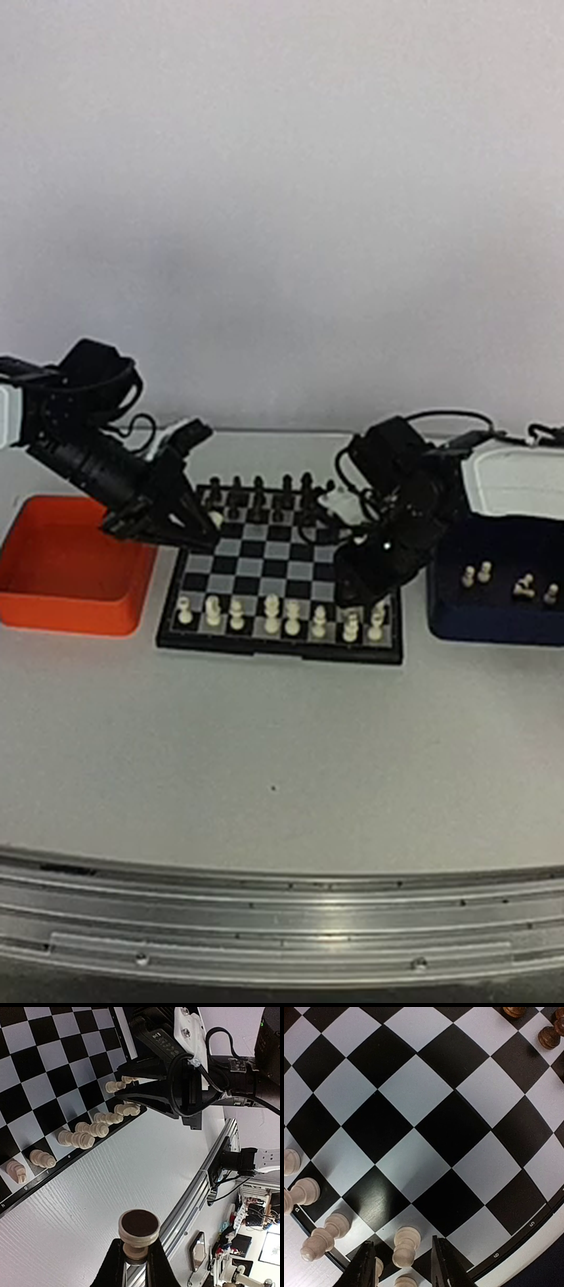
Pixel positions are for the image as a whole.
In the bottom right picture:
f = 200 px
I need the approach-axis distance from the fingertips to the black-and-grey chequered board at 414,1124.
a) 2.7 centimeters
b) 8.3 centimeters
c) 1.5 centimeters
d) 4.7 centimeters
d
In the wrist view, how should the gripper be shifted to sit in line with the black-and-grey chequered board at 414,1124?
a) 0.7 centimeters right, 5.0 centimeters up
b) 0.7 centimeters right, 5.0 centimeters down
a
